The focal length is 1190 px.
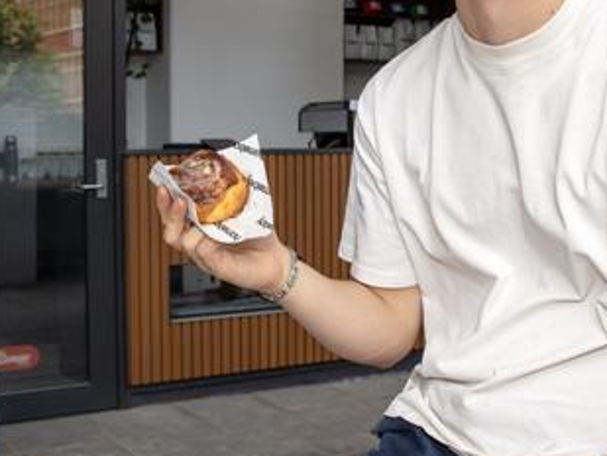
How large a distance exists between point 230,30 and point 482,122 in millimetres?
6850

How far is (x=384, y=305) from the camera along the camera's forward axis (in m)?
1.73

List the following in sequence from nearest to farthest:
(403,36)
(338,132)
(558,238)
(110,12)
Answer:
(558,238) → (110,12) → (338,132) → (403,36)

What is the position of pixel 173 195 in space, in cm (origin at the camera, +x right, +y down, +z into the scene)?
(-17, -4, 157)

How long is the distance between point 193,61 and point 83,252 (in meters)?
3.23

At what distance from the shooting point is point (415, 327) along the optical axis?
1.76m

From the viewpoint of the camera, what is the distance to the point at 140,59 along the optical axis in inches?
327

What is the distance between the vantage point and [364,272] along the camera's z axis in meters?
1.74

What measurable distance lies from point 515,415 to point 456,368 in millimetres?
107

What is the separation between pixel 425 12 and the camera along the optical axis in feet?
31.3

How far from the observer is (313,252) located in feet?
18.9

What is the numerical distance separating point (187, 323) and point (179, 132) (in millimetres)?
2933

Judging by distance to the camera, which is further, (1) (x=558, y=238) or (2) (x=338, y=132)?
(2) (x=338, y=132)

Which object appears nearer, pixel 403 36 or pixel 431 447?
pixel 431 447

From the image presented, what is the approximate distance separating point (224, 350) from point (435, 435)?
3970 mm

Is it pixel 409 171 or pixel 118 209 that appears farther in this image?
pixel 118 209

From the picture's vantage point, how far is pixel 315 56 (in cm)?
868

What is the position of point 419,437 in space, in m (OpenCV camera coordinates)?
(0.16, 0.28, 1.62)

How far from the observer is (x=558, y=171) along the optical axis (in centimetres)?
146

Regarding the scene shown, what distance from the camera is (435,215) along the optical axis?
1.61 metres

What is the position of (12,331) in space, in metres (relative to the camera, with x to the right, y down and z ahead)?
(-1.24, 0.44, 5.14)

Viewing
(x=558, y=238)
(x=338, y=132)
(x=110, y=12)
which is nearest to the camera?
(x=558, y=238)

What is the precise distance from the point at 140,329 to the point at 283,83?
3.64 metres
